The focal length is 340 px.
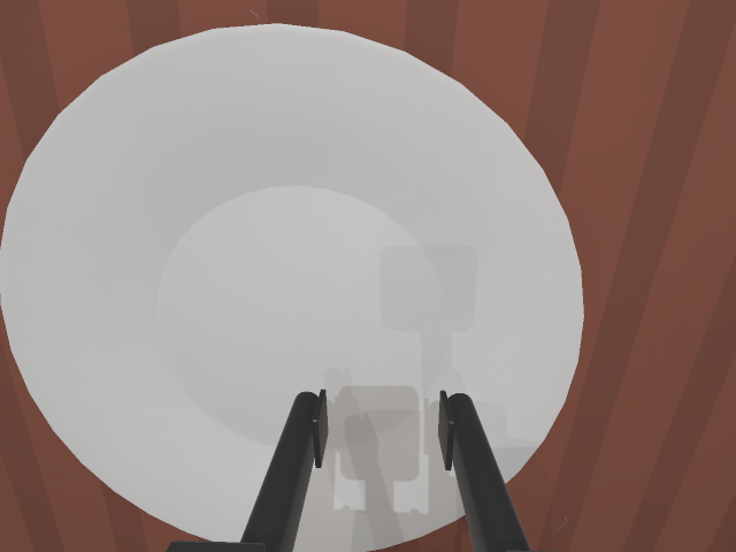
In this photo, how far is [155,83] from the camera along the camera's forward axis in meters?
0.119

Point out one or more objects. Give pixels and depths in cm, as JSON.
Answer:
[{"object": "plate", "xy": [285, 278], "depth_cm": 15.8}]

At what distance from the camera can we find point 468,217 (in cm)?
14.1

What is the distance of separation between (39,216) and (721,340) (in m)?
0.311

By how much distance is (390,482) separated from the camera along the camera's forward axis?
0.601 feet

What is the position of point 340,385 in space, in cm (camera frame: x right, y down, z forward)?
(-1.4, 5.6, 17.5)

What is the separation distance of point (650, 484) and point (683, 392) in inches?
2.47

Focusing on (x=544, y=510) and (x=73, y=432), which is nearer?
(x=73, y=432)

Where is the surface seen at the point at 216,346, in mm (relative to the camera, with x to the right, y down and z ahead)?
(-74, 35, 169)

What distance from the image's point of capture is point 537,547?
21.4cm

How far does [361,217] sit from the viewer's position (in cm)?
14.9

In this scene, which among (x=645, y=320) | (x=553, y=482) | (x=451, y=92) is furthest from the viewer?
(x=553, y=482)

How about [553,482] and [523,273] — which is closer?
[523,273]

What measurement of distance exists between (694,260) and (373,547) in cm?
21.4

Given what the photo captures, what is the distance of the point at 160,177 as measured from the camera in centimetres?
13.8

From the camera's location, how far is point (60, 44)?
0.439ft

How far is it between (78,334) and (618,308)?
0.252 m

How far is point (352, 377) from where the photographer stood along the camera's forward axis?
0.173 meters
